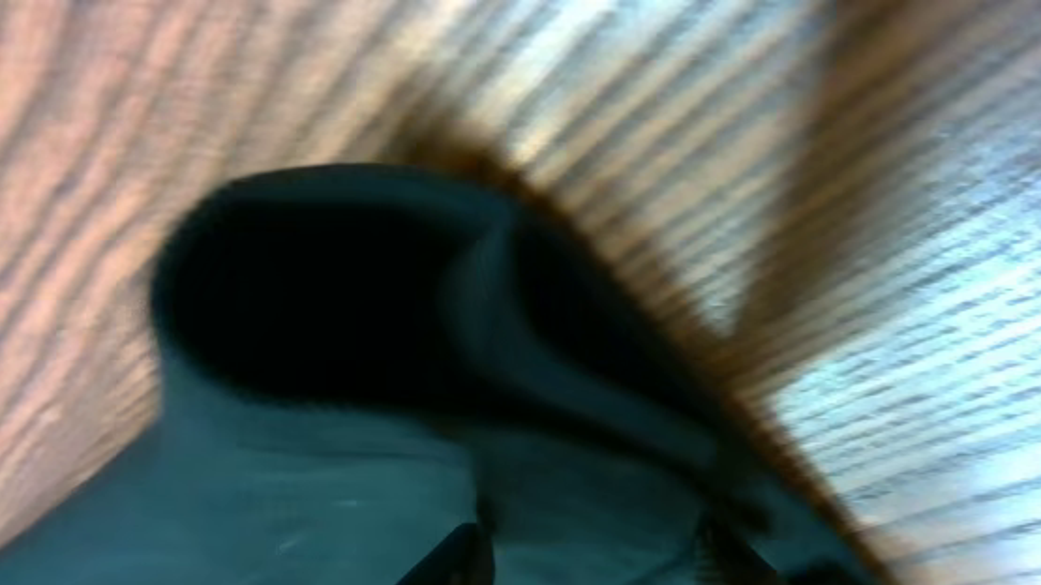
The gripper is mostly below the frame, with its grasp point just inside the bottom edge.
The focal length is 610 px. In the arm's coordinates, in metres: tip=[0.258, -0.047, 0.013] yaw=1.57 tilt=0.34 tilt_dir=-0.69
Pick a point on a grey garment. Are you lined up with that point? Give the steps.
Grey garment: pixel (272, 505)
Where the gripper would land: (612, 471)
Gap right in the picture: about -0.086 m
Gap up in the picture: about -0.042 m
Picture right, in the arm's axes = (cos(yaw), sin(yaw)) = (cos(1.57), sin(1.57)) = (0.001, 1.000)
Picture up, in the arm's axes = (-sin(yaw), cos(yaw)) = (-1.000, 0.001)
Move = gap right * picture right + gap up * picture up = -0.086 * (0.001, 1.000) + (-0.042) * (-1.000, 0.001) = (0.042, -0.086) m
Target = tip + move = (0.258, -0.047) + (0.042, -0.086) = (0.300, -0.133) m
Distance to move = sqrt(0.042^2 + (-0.086)^2) = 0.096 m
Lined up (within 0.02 m)? 0.096 >= 0.02, so no
